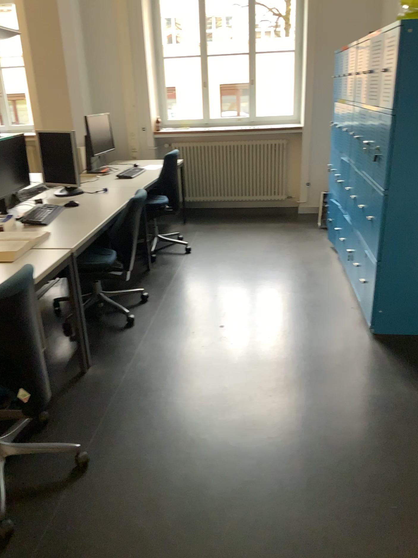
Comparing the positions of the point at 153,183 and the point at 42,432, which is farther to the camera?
the point at 153,183

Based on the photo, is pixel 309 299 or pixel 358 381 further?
pixel 309 299

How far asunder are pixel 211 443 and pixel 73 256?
4.03ft

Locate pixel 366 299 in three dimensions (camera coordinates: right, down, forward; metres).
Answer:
(0.98, 0.12, 2.93)

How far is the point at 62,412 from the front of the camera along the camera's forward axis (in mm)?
2336

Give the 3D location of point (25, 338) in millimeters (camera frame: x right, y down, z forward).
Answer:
(-656, 213, 1689)

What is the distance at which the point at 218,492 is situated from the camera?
73.0 inches

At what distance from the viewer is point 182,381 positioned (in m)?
2.57

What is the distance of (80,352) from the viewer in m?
2.74

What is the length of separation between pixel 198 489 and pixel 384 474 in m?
0.75

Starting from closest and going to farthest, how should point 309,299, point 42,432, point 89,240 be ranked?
point 42,432, point 89,240, point 309,299

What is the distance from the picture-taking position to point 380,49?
8.38ft

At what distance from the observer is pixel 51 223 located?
296cm

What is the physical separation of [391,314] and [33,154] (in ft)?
9.25

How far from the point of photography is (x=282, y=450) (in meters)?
2.06

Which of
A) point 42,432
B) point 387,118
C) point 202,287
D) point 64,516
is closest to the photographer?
point 64,516

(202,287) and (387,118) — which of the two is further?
(202,287)

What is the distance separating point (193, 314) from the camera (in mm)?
3318

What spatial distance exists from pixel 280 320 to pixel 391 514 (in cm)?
157

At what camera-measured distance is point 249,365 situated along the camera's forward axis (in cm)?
269

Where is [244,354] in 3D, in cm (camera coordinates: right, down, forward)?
(21, 45, 280)

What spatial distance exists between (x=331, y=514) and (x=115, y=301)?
2268mm

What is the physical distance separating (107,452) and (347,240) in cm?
222
